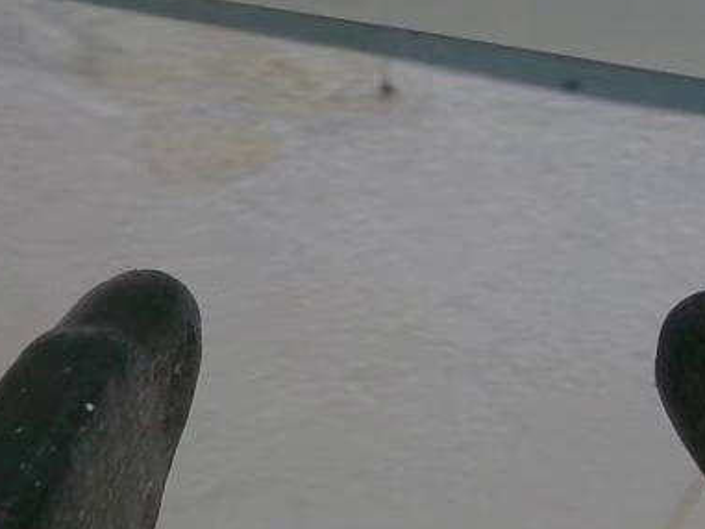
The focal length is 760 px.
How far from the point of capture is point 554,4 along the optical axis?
197 millimetres

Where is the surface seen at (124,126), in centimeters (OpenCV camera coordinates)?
(-6.3, -3.9, 21.3)

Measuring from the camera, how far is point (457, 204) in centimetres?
23.6

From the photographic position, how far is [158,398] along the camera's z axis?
86 mm

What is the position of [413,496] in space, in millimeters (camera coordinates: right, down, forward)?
(27, 99, 324)

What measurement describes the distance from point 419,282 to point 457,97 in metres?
0.067

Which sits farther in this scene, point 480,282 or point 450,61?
point 480,282

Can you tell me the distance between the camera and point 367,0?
19.4 centimetres

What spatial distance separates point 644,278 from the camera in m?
0.260

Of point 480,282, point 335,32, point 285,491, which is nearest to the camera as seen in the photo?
point 335,32

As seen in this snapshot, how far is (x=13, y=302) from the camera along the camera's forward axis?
0.807ft

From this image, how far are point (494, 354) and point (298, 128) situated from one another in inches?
4.56

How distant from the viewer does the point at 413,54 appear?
20.5 cm

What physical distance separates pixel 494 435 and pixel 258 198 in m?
0.144

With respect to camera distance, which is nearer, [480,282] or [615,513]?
[480,282]

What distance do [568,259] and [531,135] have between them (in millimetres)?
51

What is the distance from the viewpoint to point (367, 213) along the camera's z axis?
23.5 cm

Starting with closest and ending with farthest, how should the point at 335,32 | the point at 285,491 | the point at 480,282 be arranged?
the point at 335,32, the point at 480,282, the point at 285,491

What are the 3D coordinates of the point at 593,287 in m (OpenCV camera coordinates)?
(0.084, 0.008, 0.261)

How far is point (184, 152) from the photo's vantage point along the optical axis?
0.717 ft

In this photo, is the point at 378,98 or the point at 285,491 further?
the point at 285,491

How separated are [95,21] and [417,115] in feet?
0.294
